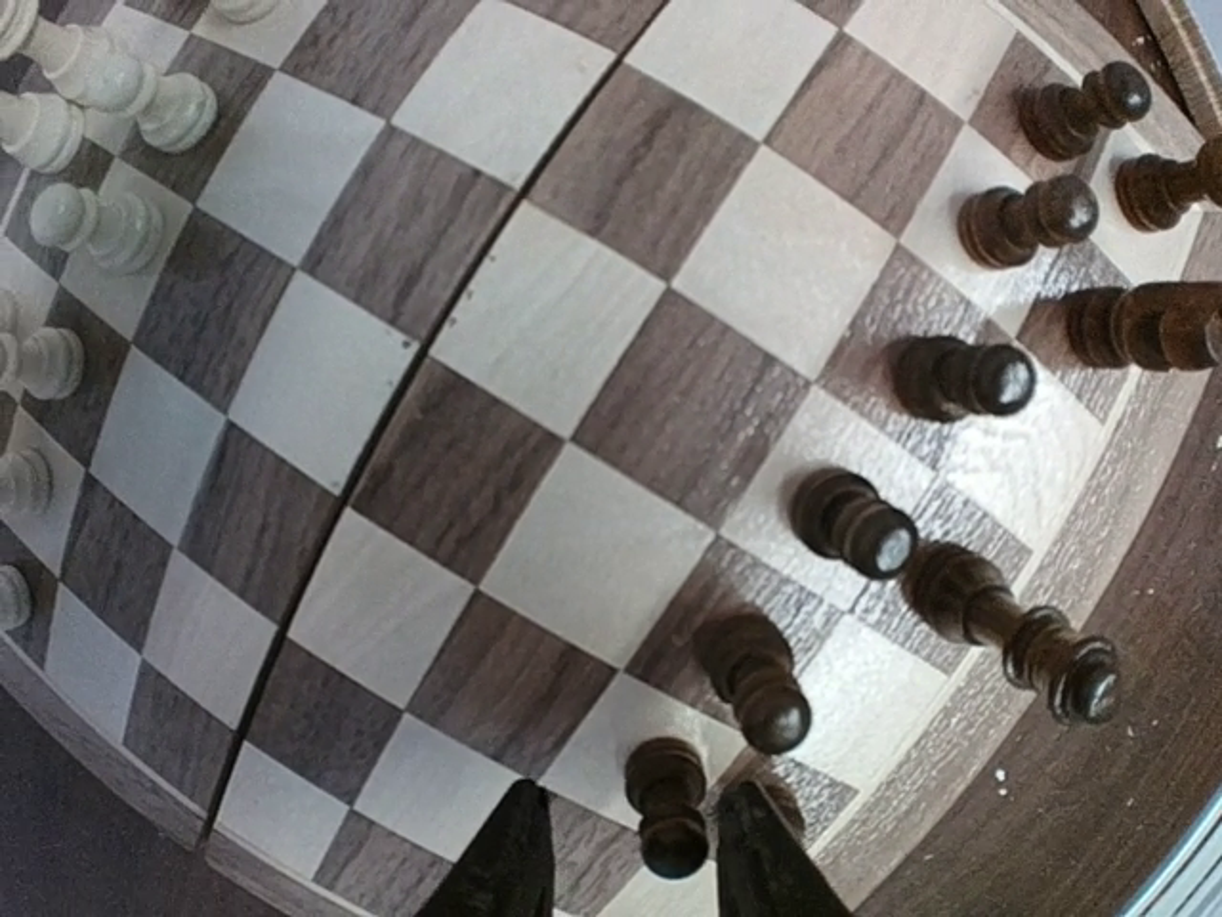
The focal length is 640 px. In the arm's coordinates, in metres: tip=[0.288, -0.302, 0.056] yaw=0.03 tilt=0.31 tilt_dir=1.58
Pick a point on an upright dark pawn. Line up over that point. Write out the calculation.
Upright dark pawn: pixel (671, 810)
Spot straight below the gripper: (635, 762)
Gap right in the picture: about 0.006 m
Gap up in the picture: about -0.003 m
Picture right, in the arm's axes = (cos(yaw), sin(yaw)) = (cos(0.03), sin(0.03)) = (1.000, 0.030)
Picture up, in the arm's axes = (-sin(yaw), cos(yaw)) = (-0.030, 1.000)
Move = gap right * picture right + gap up * picture up = 0.006 * (1.000, 0.030) + (-0.003) * (-0.030, 1.000) = (0.006, -0.003) m
Target = tip + move = (0.288, -0.302) + (0.006, -0.003) = (0.294, -0.305) m
Length of the move = sqrt(0.006^2 + (-0.003)^2) = 0.007 m
Lined up already (within 0.02 m)? 0.007 < 0.02, so yes
